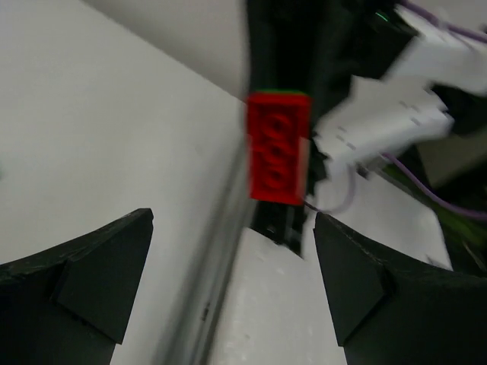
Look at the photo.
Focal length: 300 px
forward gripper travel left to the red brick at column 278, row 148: 0.05 meters.
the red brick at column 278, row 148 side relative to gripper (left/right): Right.
